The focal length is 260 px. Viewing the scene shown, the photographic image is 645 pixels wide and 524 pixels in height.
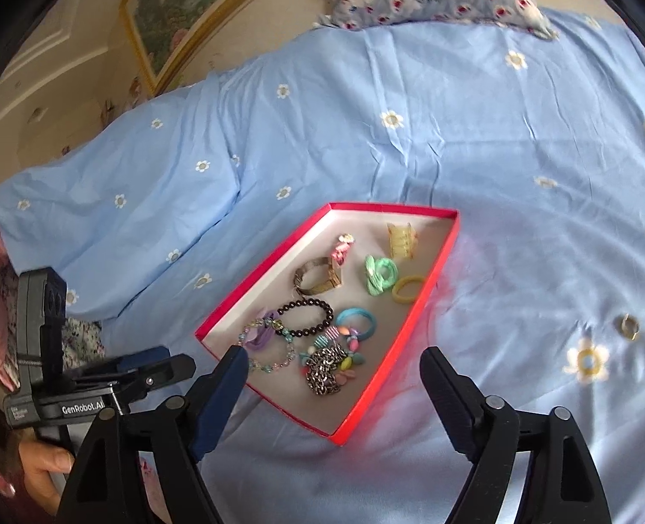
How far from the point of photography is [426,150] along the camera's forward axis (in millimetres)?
462

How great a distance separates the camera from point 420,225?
1.091ft

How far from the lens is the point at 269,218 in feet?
1.935

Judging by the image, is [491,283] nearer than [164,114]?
Yes

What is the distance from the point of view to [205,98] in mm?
784

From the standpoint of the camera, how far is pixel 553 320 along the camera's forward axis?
0.155 meters

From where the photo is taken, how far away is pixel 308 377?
0.210 m

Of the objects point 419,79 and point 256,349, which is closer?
point 256,349

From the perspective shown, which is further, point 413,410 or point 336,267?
point 336,267

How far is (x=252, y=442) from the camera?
17.3 centimetres

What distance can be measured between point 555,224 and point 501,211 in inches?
3.15

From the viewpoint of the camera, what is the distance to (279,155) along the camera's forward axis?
2.283 ft

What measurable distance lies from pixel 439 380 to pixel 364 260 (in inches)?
9.57

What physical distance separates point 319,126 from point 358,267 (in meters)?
0.440

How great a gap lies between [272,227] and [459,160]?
1.308 ft

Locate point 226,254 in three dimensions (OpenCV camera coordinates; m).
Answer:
(-0.207, -0.017, 0.542)

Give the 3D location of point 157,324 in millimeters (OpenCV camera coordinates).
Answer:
(-327, 118, 436)

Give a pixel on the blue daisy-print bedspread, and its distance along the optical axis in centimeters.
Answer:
[412,134], 46.9 centimeters
